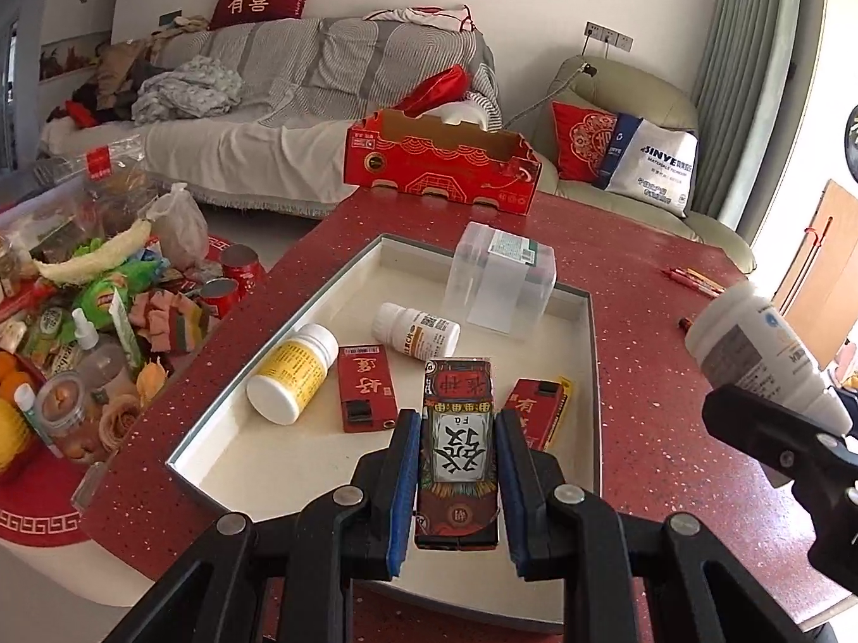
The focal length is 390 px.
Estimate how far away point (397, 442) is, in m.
0.098
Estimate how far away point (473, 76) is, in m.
1.477
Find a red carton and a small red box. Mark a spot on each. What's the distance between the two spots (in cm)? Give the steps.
Red carton: at (414, 156), depth ~ 52.2 cm
Small red box: at (369, 404), depth ~ 22.2 cm
Offset in the image plane ~ 29.0 cm
Depth offset = 52.2 - 22.2 = 30.0 cm
Total distance = sqrt(offset in the image plane**2 + depth offset**2) = sqrt(29.0**2 + 30.0**2) = 41.7 cm
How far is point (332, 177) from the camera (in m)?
1.193
